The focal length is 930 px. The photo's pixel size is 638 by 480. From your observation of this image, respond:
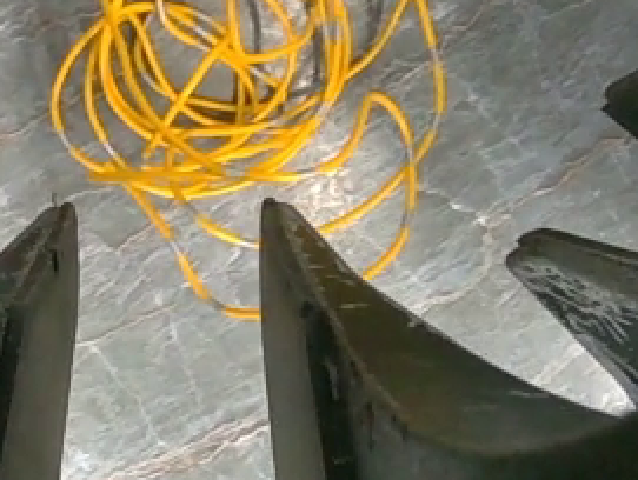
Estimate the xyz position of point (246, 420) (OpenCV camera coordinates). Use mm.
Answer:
(-18, 43, 230)

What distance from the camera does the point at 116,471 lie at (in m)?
0.23

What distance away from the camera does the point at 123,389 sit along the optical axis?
21.6cm

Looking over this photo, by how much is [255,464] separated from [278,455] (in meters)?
0.12

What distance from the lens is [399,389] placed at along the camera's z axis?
8.2 cm

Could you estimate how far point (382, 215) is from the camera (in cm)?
21.6

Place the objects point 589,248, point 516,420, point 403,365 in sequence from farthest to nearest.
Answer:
point 589,248 > point 403,365 > point 516,420

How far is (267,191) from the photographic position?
8.03 inches

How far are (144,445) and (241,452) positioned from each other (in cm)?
2.4

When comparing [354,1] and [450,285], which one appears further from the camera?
[450,285]

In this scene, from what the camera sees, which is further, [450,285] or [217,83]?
[450,285]

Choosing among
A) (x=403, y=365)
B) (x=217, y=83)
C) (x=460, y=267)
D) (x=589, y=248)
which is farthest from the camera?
(x=460, y=267)

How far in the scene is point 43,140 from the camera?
183 millimetres

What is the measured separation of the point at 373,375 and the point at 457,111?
13.3 cm

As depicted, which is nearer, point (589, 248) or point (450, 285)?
point (589, 248)

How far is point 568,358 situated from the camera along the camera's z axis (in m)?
0.25

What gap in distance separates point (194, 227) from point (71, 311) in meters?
0.07

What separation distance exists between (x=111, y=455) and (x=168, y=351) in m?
0.03

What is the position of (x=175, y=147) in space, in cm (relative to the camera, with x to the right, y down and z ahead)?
(-3.0, -2.0, 19.2)

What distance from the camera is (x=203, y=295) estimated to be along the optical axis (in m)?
0.21

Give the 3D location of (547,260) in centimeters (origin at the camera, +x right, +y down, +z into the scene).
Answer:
(3.6, 0.3, 15.9)

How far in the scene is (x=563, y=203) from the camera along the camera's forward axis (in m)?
0.23

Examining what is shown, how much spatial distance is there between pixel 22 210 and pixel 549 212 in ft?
0.40
